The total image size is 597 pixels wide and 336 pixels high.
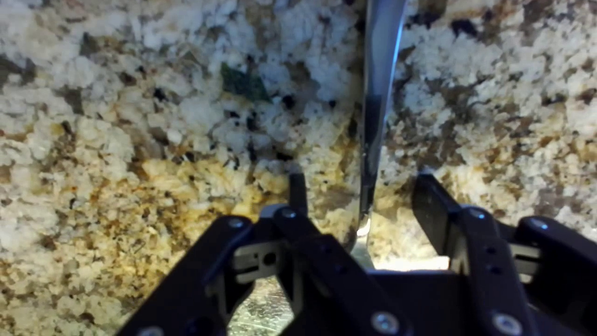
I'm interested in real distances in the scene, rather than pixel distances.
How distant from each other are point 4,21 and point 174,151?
0.088 m

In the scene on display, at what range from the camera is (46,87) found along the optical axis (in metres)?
0.154

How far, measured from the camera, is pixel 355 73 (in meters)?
0.155

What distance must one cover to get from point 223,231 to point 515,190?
5.69 inches

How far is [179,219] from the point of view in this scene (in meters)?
0.172

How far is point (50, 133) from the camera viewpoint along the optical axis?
0.525 ft

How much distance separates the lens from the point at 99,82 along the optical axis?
15.4cm

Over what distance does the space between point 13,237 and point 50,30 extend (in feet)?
0.344

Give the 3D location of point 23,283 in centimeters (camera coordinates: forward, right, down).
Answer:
(18.0, -14.6, 6.0)

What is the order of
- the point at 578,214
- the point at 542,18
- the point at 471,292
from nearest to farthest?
the point at 471,292 < the point at 542,18 < the point at 578,214

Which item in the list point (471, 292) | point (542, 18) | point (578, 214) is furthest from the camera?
point (578, 214)

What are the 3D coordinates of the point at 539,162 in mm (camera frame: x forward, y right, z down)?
(166, 116, -3)

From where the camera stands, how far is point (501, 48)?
15.3 centimetres

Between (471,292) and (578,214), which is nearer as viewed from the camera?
(471,292)

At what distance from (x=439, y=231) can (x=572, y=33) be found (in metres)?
0.108

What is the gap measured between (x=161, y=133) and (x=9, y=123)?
70mm

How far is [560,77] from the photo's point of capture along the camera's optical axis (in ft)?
0.512

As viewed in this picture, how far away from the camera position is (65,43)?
15.0 cm

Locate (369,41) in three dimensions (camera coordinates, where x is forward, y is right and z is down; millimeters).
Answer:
(146, 29, -54)

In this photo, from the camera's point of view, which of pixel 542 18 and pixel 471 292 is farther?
pixel 542 18

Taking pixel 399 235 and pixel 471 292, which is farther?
pixel 399 235

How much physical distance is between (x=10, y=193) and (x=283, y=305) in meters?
0.148

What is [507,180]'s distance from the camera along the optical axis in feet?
0.553
